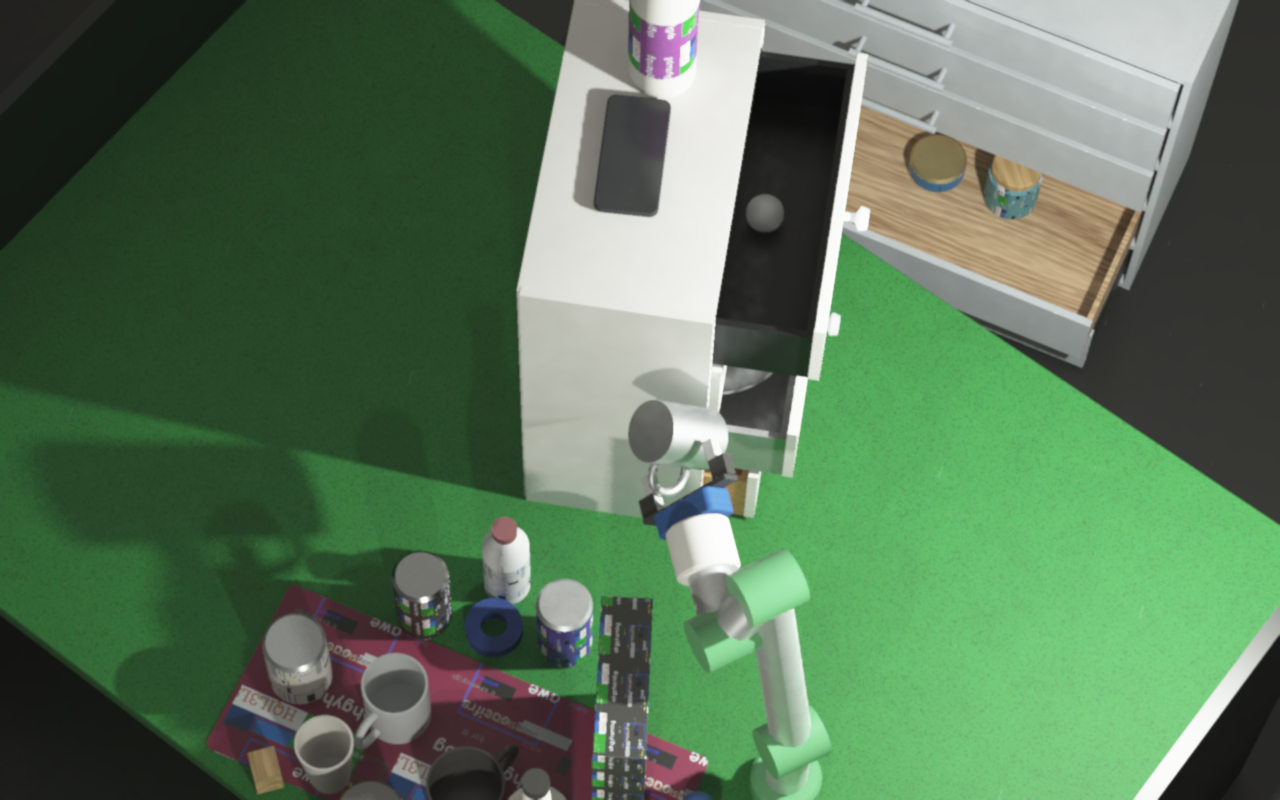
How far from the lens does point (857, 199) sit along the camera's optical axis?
502.6 centimetres

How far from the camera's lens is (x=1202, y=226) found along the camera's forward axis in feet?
16.941

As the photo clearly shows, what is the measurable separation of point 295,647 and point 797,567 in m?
0.653

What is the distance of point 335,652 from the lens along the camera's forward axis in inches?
158.48

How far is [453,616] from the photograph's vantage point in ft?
13.290

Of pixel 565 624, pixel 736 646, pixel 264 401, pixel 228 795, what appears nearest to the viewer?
pixel 736 646

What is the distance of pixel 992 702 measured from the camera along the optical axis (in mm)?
4012

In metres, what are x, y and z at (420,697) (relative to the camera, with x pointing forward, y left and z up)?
(3.997, 0.260, -0.352)

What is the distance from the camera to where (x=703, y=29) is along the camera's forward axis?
12.454 feet

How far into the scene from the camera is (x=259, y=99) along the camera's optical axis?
436.5 cm

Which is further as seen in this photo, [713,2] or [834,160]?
[713,2]

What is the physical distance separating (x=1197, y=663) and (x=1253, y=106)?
1.473 meters

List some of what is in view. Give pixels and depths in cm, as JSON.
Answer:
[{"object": "can", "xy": [422, 595], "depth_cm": 392.7}, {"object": "phone", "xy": [632, 156], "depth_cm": 371.2}]

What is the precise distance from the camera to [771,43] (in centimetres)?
493.9

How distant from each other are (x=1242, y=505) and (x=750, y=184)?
2.520ft

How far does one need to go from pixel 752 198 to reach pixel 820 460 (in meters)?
0.439

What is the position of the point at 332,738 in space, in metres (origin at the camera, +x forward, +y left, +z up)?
(3.920, 0.357, -0.393)

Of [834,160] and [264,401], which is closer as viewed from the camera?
[834,160]
